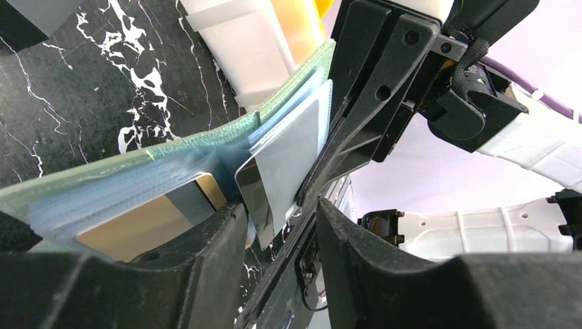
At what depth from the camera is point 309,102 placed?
130 millimetres

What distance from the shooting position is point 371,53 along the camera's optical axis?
175 millimetres

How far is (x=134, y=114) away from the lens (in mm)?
207

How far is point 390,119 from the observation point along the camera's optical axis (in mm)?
201

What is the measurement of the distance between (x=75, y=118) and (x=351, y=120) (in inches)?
6.38

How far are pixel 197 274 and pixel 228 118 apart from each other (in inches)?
10.39

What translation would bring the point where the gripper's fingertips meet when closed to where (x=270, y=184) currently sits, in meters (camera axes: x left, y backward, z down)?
(0.005, 0.010, -0.010)

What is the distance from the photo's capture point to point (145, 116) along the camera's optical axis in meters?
0.22

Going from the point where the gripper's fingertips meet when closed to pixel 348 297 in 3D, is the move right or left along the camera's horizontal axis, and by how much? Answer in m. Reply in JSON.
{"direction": "right", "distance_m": 0.017}

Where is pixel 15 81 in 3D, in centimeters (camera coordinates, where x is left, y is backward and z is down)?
(13.5, -14.6, -4.3)

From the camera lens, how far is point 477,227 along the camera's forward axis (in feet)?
1.30

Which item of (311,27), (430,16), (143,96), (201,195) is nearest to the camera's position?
(201,195)

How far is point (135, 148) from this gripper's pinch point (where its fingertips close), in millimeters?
122

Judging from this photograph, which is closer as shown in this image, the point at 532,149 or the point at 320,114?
the point at 320,114

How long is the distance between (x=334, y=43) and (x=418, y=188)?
0.67 metres

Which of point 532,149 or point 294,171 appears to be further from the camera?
point 532,149

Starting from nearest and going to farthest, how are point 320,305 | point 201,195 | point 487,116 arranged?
point 201,195
point 487,116
point 320,305

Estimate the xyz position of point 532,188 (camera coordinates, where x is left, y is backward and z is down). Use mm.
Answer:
(-519, -615, 44)

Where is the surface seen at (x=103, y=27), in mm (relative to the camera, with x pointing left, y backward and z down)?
(118, -191, -91)

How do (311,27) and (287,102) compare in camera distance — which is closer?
(287,102)

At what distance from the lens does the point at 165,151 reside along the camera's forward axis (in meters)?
0.10

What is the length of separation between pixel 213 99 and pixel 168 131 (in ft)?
0.23

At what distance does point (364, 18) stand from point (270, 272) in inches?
12.18

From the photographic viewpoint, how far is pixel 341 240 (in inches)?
3.49

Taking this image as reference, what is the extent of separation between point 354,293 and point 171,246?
2.04 inches

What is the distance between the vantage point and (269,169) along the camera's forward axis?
13.2cm

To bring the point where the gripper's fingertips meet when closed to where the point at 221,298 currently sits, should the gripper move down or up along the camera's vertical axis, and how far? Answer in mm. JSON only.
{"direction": "down", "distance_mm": 18}
